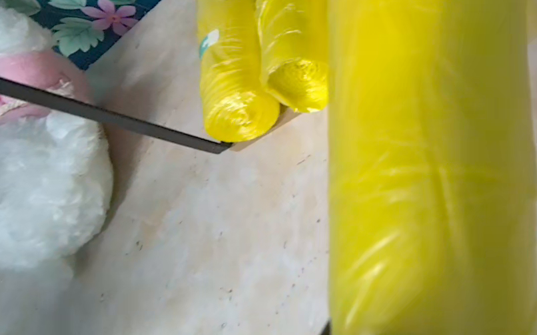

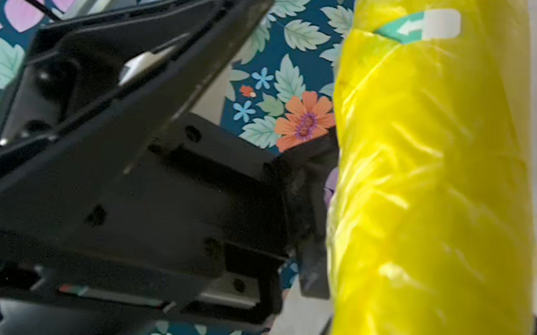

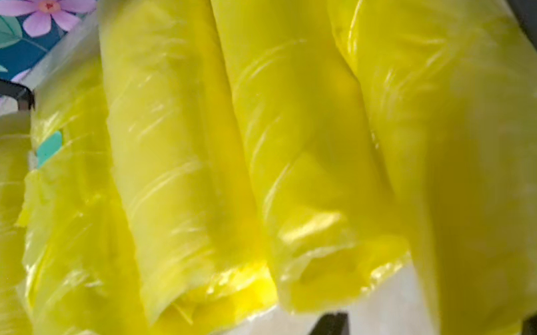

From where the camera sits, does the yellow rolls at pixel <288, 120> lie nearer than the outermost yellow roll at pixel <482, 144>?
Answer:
nope
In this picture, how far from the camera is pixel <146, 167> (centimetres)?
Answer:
About 17 centimeters.
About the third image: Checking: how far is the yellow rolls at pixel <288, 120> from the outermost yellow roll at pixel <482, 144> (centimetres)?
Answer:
I get 6 centimeters.
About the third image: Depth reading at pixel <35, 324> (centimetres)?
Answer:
Roughly 20 centimeters from the viewpoint.
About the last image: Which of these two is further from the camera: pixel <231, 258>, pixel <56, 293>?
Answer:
Pixel <56, 293>, I'd say.
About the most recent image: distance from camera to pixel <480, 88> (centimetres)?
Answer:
Maybe 9 centimeters.
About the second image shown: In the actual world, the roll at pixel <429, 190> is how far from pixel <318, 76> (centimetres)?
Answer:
About 66 centimeters.
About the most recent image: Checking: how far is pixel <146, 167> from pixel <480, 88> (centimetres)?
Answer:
The distance is about 12 centimeters.
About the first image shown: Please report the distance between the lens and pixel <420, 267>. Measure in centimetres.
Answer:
Maybe 7 centimeters.
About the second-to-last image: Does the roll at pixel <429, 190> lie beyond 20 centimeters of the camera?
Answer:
nope
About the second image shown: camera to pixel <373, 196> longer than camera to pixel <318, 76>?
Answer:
nope
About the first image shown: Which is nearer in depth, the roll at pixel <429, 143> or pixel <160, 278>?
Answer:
The roll at pixel <429, 143> is in front.
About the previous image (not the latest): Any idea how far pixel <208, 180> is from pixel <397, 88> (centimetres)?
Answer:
The distance is about 11 centimeters.
